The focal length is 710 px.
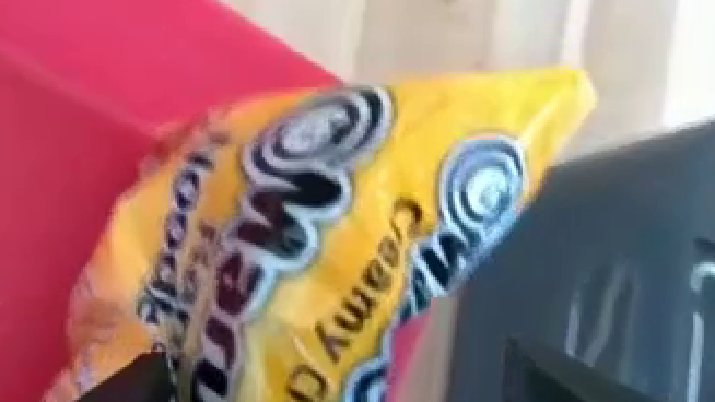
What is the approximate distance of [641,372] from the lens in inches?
6.77

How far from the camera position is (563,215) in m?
0.207

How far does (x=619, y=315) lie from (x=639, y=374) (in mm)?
15

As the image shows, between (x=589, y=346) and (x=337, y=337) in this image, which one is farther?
(x=589, y=346)

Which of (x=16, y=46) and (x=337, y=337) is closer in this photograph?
(x=337, y=337)

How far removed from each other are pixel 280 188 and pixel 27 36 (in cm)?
10.4

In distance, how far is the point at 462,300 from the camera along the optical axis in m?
0.232

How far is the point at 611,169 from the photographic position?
0.646 ft

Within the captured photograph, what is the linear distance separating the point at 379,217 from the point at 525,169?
2.3 centimetres

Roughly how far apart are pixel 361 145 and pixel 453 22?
15.8cm

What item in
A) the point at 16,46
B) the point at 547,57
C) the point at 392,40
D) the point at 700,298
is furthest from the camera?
the point at 700,298

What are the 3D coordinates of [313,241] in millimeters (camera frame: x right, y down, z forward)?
(-6, 5, 89)

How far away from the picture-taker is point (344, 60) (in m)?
0.216

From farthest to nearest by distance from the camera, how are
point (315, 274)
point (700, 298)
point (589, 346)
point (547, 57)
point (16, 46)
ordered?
point (700, 298)
point (547, 57)
point (589, 346)
point (16, 46)
point (315, 274)

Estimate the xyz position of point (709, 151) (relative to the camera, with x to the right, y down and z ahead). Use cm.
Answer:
(8.0, -1.1, 17.9)

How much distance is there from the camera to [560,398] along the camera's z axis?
0.091 meters

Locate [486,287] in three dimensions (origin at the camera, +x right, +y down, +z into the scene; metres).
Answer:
(0.039, 0.027, 0.225)

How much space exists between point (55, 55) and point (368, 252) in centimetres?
11.4

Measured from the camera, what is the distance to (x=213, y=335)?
0.091 meters

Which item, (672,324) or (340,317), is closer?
(340,317)

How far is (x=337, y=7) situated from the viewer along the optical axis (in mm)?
216

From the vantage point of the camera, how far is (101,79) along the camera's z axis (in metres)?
0.171

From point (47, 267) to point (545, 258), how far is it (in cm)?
13.4
